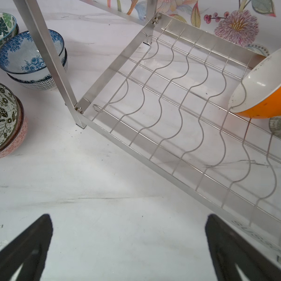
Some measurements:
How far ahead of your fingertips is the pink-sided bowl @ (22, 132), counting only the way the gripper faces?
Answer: Around 15.8 cm forward.
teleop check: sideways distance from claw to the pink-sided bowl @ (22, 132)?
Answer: Should be 16.8 cm to the left.
